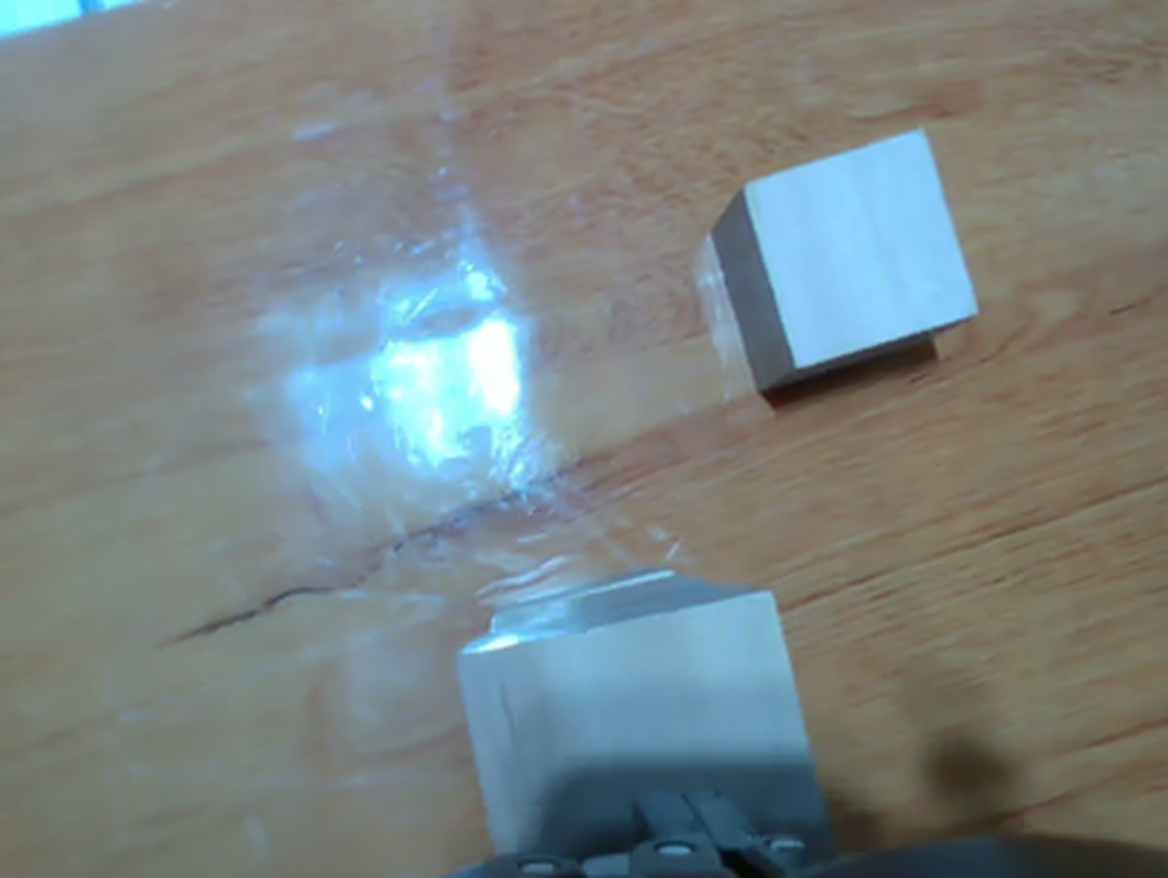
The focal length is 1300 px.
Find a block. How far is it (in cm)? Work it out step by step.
Position in the image: (835, 240)
Endpoints: (728, 295), (953, 225)
Size in the image = √((953 − 728)² + (295 − 225)²) = 236 px
True size ≈ 7.6 cm
Depth = focal length × true size / size in the image = 1300 × 7.6 / 236 = 41.9 cm
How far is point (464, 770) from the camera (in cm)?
46.2
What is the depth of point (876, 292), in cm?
40.4
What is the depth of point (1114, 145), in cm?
46.2
